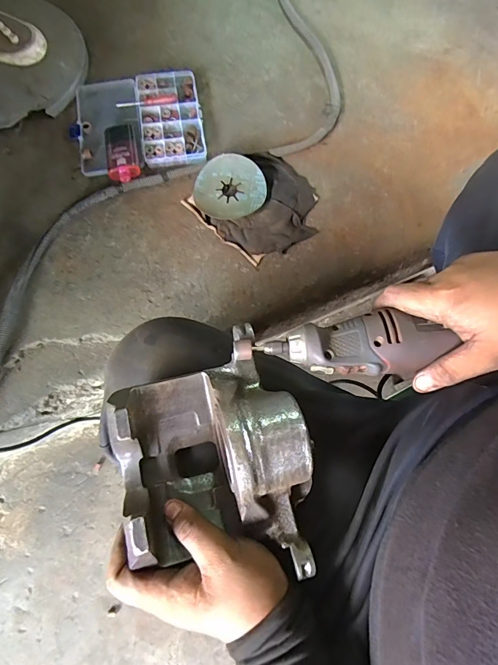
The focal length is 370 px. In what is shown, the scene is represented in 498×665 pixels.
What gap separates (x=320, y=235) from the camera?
1.895 feet

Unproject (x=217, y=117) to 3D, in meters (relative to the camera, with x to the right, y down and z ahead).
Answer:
(-0.054, -0.364, 0.634)

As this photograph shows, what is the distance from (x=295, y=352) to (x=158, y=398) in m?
0.109

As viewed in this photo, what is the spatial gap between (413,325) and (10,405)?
50.2cm

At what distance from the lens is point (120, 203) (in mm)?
581

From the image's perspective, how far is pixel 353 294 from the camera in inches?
23.25

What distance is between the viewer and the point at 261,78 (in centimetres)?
66.5

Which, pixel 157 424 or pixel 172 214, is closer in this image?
pixel 157 424

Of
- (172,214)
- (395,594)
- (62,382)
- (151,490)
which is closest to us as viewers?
(395,594)

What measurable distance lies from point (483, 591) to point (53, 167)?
700 mm

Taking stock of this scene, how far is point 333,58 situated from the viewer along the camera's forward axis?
2.233ft

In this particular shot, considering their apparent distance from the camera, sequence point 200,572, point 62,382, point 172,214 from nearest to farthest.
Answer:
point 200,572
point 62,382
point 172,214

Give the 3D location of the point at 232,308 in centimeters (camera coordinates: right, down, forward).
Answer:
(-2.3, -3.5, 53.9)

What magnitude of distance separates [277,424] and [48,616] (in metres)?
0.653

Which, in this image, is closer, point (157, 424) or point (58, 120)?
point (157, 424)

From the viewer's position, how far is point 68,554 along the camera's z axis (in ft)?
2.092

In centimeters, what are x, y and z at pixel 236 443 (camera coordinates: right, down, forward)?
(-0.8, 6.7, 22.8)

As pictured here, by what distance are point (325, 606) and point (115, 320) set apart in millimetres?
416

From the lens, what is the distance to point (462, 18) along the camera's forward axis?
718 millimetres

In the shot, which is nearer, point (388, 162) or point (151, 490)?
point (151, 490)

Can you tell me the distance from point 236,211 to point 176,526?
445 mm

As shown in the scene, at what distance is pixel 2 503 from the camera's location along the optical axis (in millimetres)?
652

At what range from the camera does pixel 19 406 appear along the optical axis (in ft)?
1.635
